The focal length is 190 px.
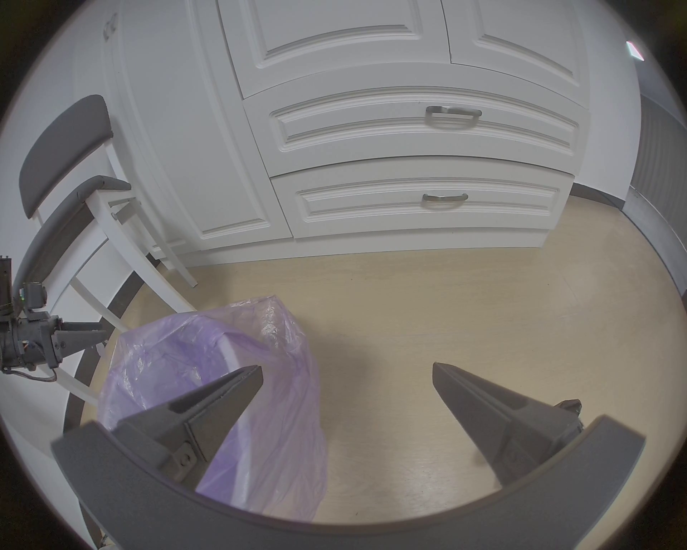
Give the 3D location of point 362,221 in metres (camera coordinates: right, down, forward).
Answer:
(0.047, -0.136, 0.454)

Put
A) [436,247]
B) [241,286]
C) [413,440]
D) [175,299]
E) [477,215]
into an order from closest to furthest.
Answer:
[413,440], [175,299], [477,215], [436,247], [241,286]

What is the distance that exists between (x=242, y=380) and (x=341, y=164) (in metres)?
0.402

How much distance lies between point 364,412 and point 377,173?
45.9cm

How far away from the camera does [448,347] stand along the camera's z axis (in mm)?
318

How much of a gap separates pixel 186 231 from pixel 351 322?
643 millimetres

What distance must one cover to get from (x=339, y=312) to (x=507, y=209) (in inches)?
19.79

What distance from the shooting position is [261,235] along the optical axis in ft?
1.707

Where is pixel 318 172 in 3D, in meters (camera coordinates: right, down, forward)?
(-0.055, -0.225, 0.375)

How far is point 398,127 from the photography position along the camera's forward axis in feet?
0.935

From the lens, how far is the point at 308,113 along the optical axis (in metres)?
0.281

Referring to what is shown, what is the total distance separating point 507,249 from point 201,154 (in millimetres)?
888

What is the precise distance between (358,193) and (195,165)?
0.432m

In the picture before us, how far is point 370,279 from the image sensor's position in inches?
18.64

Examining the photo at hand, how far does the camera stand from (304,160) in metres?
0.353

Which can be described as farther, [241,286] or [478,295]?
[241,286]

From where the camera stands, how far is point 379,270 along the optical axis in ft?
1.602

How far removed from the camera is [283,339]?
0.189 metres

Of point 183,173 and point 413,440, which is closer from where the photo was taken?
point 413,440

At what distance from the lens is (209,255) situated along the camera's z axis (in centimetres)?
62.1

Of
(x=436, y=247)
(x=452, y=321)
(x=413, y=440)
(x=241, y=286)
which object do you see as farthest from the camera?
(x=241, y=286)

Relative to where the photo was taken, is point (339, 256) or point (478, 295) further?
point (339, 256)

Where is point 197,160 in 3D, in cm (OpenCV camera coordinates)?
(-37.2, -29.1, 34.9)
